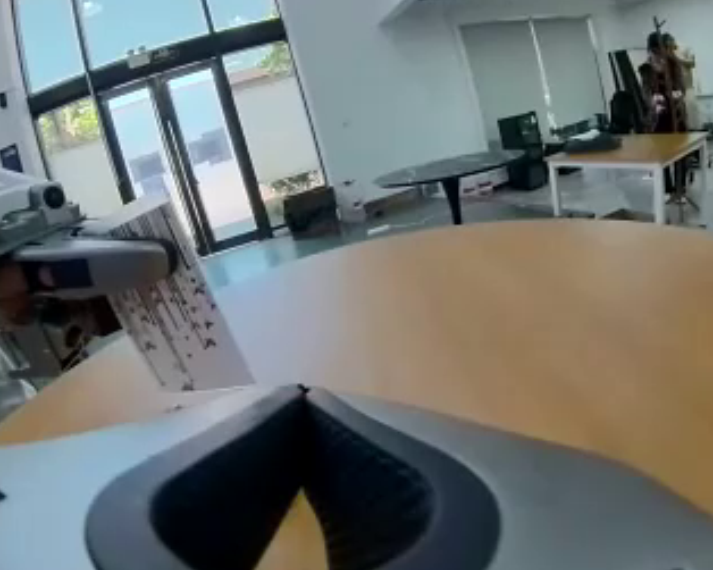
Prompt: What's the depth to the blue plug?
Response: No blue plug in view.

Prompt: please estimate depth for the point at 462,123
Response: 4.20 meters.

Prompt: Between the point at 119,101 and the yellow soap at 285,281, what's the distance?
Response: No yellow soap in this image.

